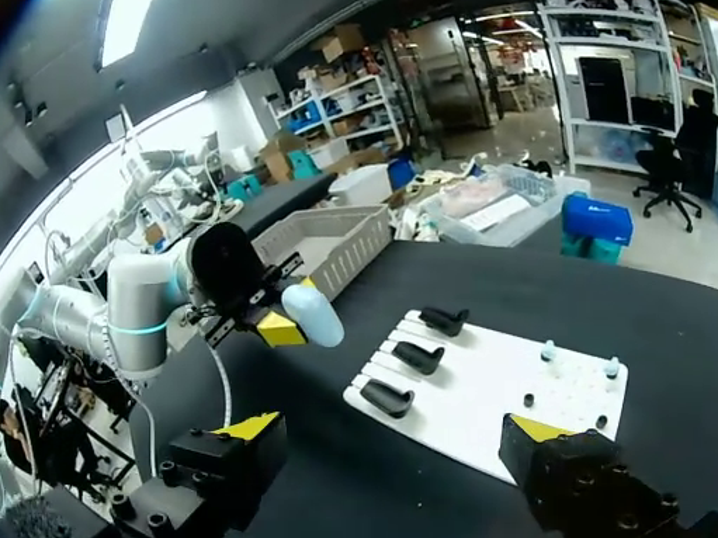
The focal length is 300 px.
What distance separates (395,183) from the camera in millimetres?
3289

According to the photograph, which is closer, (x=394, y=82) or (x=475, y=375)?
(x=475, y=375)

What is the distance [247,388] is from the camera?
0.419m

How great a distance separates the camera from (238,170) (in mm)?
4332

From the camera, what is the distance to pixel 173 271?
0.344m

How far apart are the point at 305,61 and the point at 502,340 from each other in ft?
17.012

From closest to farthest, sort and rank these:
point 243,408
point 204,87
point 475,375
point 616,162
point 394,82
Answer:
point 475,375 → point 243,408 → point 616,162 → point 394,82 → point 204,87

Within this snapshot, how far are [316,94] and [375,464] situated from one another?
14.669 ft

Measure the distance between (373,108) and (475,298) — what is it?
375.4 centimetres

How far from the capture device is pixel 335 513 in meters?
0.219

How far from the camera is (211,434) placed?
0.071 metres

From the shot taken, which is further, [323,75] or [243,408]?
[323,75]

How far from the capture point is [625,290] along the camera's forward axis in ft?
0.939

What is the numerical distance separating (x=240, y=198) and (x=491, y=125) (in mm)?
4589

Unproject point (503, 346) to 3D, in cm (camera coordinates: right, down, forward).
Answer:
(16.4, 8.6, 30.0)

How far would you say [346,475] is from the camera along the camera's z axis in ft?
0.826

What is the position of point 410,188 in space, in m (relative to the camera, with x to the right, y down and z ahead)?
(0.246, -0.399, 1.408)

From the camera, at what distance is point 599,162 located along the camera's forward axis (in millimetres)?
2061

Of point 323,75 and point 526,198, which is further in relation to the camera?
point 323,75

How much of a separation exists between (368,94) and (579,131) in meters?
2.530

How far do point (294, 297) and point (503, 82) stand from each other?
5.769 metres

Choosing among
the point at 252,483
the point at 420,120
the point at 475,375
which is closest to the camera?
the point at 252,483

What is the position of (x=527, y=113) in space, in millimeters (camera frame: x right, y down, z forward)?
(2795, -2871, 4072)
